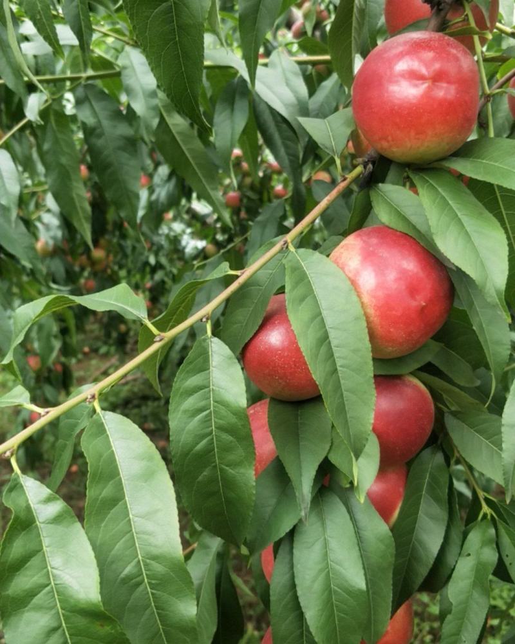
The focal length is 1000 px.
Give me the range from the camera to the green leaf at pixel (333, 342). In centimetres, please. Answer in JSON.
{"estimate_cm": 51.9}
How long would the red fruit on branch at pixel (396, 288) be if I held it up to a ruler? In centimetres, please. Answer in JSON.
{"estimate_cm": 7.2}
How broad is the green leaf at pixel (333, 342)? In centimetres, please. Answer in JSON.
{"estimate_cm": 3.5}
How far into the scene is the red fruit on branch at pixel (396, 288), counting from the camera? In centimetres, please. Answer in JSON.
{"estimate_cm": 55.3}
